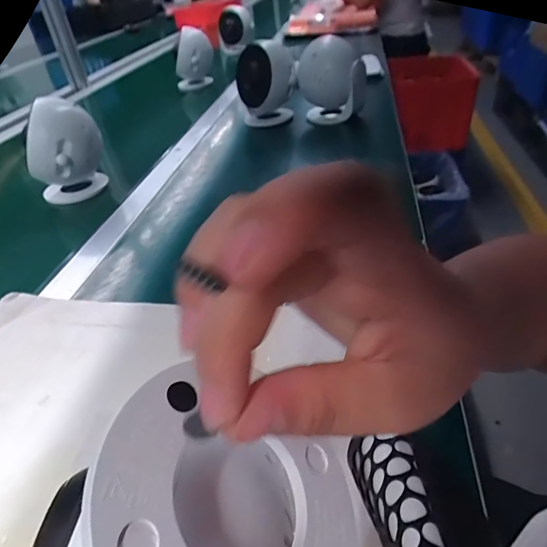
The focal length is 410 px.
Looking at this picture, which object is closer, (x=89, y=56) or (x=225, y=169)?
(x=225, y=169)

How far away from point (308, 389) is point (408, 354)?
3.1 centimetres

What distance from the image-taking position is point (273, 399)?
104 mm

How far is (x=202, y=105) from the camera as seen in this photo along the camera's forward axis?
1.112 m

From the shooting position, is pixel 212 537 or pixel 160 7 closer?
pixel 212 537

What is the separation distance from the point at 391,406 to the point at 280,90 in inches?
26.66

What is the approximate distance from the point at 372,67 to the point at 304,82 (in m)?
0.334

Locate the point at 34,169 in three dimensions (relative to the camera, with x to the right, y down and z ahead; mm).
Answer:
(-315, -137, 538)

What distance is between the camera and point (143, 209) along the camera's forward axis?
0.565 meters

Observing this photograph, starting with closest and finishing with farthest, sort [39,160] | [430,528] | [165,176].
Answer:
[430,528]
[39,160]
[165,176]

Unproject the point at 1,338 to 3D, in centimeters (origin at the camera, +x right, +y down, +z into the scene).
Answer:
(-23.8, 5.7, 35.7)

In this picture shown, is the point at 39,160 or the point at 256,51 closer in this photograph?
the point at 39,160

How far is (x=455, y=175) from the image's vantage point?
62.74 inches

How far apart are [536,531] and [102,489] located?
382 mm

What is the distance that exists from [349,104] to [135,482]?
69.3 cm

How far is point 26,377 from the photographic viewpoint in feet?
1.119

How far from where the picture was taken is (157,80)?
3.637 feet

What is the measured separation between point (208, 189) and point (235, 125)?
0.718 ft

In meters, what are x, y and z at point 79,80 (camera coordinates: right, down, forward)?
(-0.512, -0.509, 1.081)

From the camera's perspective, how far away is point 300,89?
0.729 m

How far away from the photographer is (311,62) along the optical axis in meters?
0.679

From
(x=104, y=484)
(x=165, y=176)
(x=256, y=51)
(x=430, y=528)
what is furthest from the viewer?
(x=256, y=51)

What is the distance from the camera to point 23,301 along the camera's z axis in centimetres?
38.6
